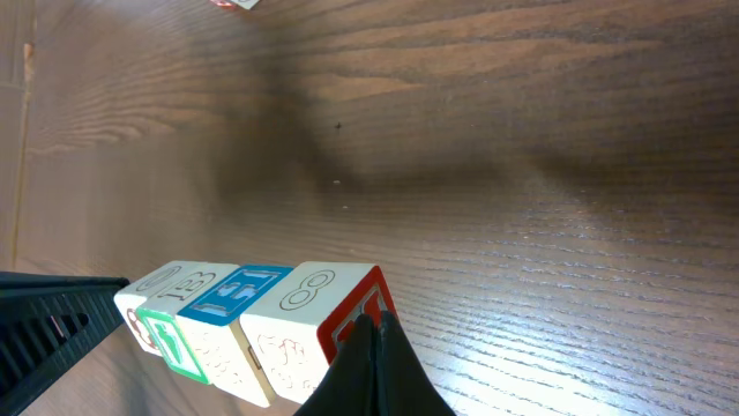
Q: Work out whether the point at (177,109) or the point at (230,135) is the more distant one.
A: The point at (177,109)
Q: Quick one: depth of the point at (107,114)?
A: Approx. 469 millimeters
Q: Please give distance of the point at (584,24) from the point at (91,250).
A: Approx. 564 millimeters
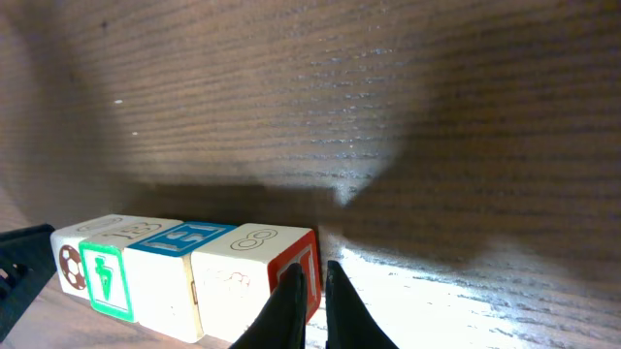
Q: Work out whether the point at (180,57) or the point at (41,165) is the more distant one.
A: The point at (41,165)
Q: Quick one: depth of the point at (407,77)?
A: Approx. 92 millimeters
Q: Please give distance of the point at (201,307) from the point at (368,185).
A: Approx. 69 millimeters
